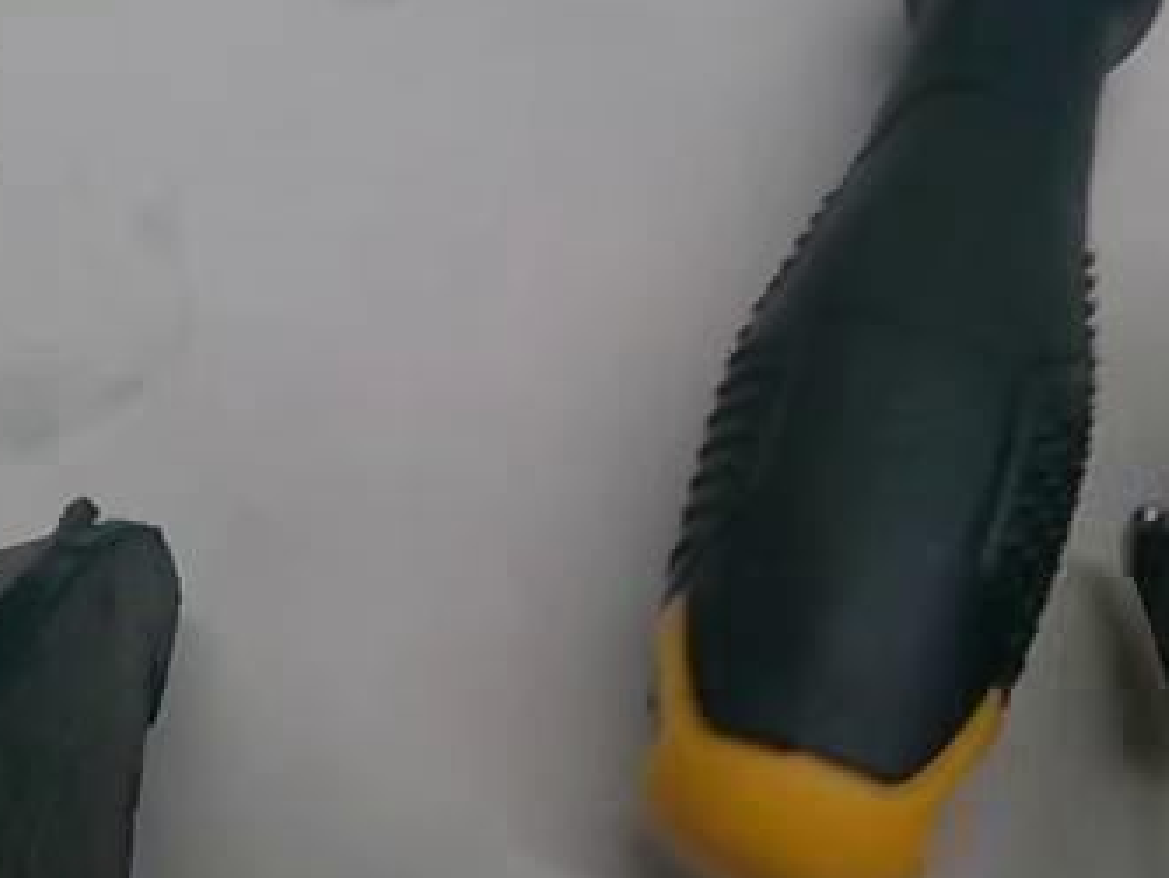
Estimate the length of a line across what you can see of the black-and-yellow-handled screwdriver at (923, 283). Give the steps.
True size ≈ 2.0 cm
Edges: (799, 249), (1090, 329)
Size in pixels = √((1090 - 799)² + (329 - 249)²) = 302 px
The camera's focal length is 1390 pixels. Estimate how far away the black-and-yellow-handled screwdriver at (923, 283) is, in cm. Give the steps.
Depth = focal length × true size / size in pixels = 1390 × 2.0 / 302 = 9.2 cm
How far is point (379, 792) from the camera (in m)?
0.107
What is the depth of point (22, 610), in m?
0.074
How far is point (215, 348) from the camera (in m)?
0.118
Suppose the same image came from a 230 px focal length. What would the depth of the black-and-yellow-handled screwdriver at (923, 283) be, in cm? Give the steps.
Depth = focal length × true size / size in pixels = 230 × 2.0 / 302 = 1.5 cm
